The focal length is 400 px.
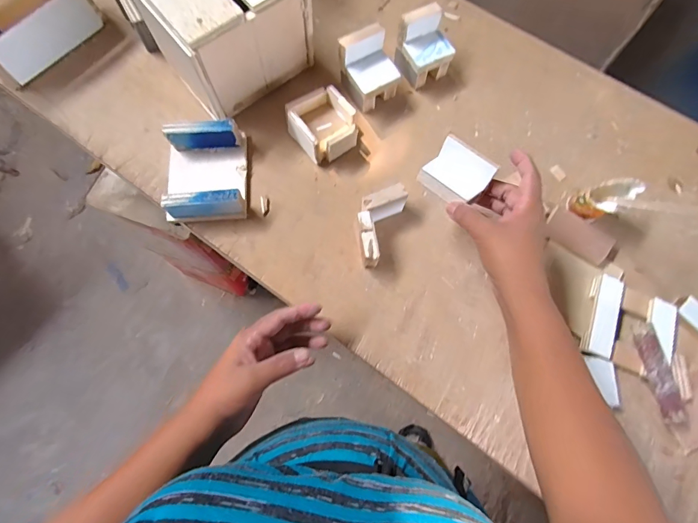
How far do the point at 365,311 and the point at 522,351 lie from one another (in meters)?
0.180

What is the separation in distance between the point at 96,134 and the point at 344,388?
91.2 centimetres

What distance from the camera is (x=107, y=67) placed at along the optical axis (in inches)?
22.21

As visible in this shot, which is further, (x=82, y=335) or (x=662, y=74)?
(x=82, y=335)

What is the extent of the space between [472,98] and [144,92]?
0.457 metres

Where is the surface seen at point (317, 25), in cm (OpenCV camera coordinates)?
(-4.8, -36.1, 59.8)

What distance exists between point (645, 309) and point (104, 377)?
1.299 metres

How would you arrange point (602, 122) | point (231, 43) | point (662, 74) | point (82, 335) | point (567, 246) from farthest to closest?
point (82, 335)
point (662, 74)
point (602, 122)
point (567, 246)
point (231, 43)

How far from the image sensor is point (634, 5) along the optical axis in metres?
0.651

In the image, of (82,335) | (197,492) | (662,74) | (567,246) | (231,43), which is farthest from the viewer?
(82,335)

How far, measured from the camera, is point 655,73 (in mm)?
792

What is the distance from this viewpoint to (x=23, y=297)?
127.6 cm

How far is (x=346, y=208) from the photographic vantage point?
505mm

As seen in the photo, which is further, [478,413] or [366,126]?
[366,126]

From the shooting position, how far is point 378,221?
1.620 feet

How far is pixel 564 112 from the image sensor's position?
539 millimetres

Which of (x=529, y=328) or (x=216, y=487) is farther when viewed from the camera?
(x=529, y=328)

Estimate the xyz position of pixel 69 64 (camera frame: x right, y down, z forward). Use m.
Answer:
(-0.400, -0.283, 0.566)

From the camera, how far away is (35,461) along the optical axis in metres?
1.109

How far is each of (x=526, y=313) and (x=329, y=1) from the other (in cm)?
54.3

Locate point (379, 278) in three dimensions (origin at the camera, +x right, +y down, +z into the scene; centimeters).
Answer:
(3.7, 2.0, 48.2)

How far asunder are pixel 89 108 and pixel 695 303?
800mm

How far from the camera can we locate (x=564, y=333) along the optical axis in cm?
33.4
